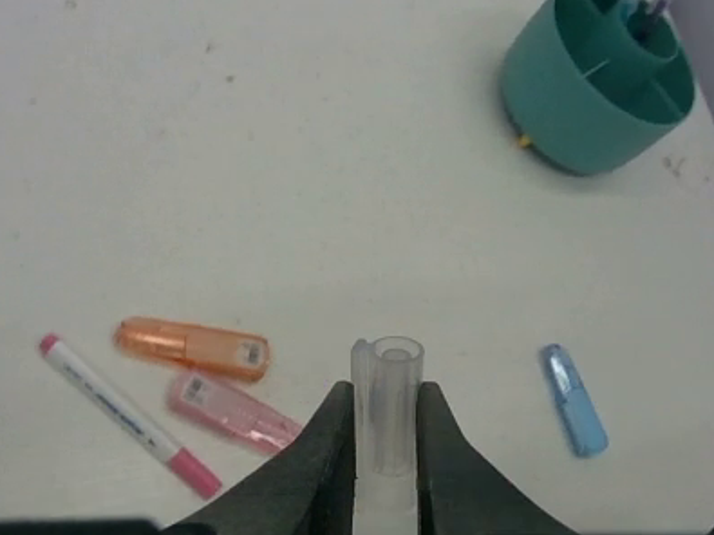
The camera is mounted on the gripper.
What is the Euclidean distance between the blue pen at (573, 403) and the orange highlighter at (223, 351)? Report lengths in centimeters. 25.4 centimetres
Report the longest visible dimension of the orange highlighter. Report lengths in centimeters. 8.5 centimetres
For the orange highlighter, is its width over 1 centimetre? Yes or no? yes
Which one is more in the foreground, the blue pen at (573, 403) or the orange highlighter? the orange highlighter
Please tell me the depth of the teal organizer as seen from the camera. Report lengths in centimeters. 52.3 centimetres
